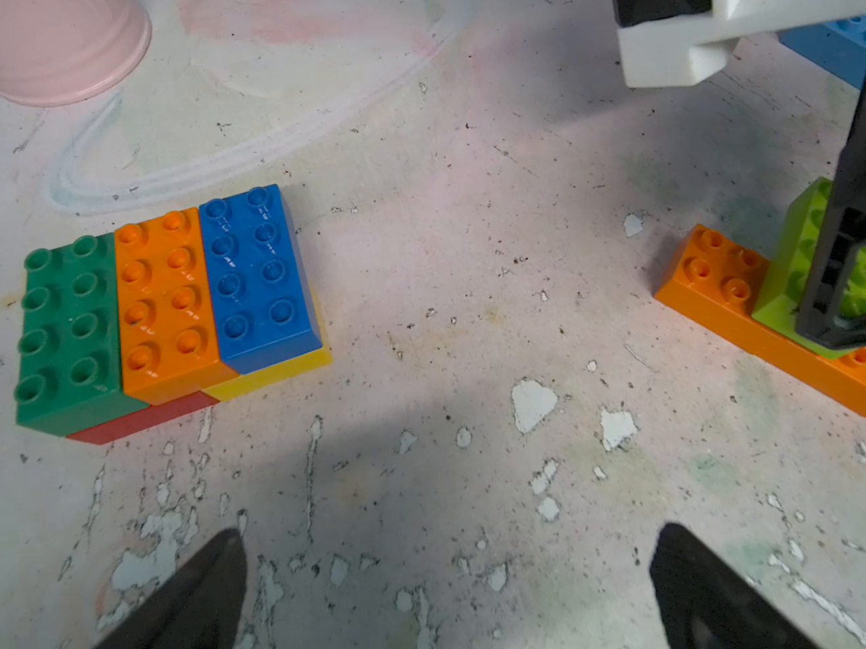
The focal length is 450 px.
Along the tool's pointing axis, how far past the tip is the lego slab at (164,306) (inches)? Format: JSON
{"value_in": 3.1}
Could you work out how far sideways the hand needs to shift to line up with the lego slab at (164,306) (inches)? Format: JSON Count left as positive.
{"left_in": 4.1}
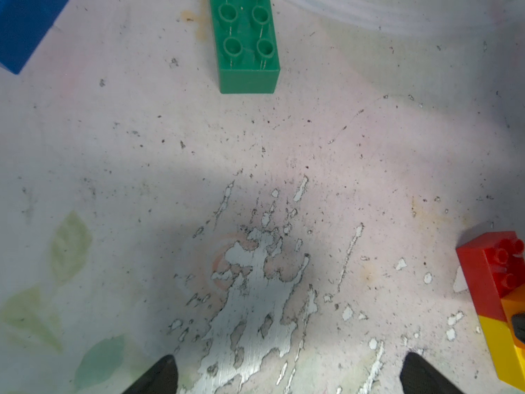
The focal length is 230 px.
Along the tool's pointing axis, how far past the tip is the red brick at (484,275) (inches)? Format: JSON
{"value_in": 2.4}
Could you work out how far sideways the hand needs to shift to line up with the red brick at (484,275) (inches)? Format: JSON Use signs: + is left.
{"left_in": -5.0}
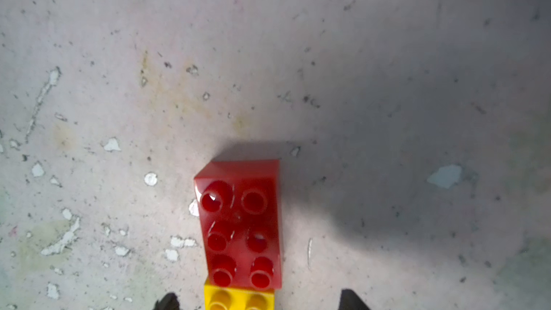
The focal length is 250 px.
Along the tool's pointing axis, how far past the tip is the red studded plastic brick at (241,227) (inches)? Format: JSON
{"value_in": 0.5}
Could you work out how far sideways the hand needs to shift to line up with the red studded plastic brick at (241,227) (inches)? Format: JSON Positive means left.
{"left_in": 0.2}
